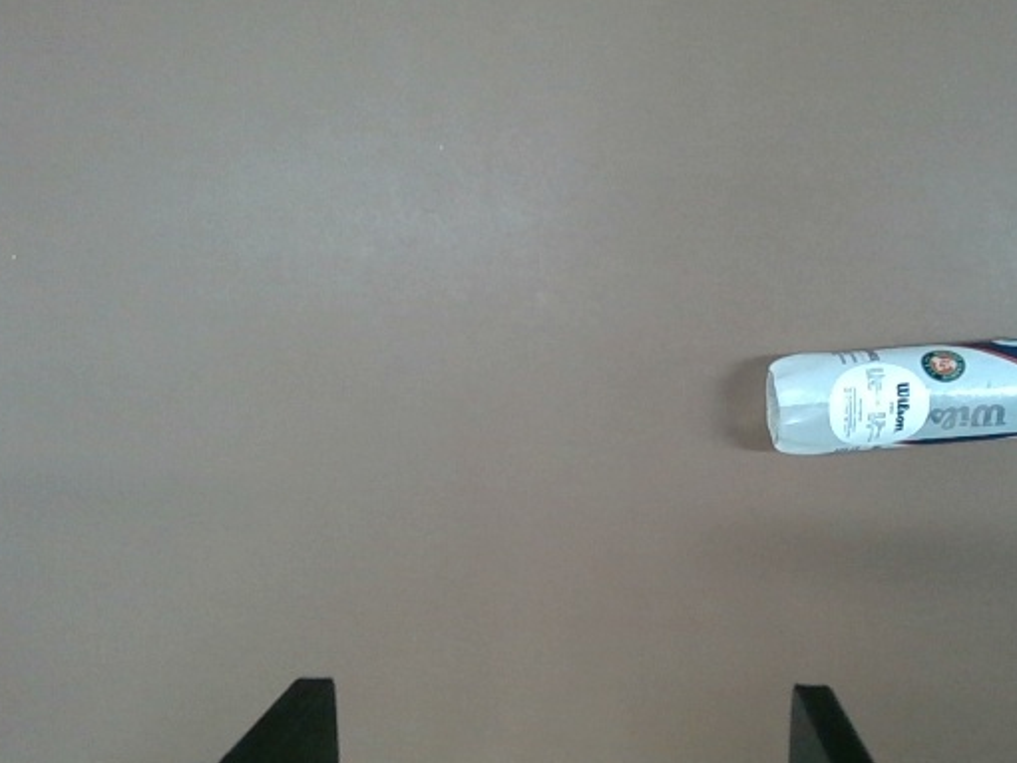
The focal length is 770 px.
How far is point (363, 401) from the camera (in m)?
0.639
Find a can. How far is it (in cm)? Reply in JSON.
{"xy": [860, 399], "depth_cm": 54.5}
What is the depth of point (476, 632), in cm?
66.9
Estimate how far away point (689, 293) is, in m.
0.610
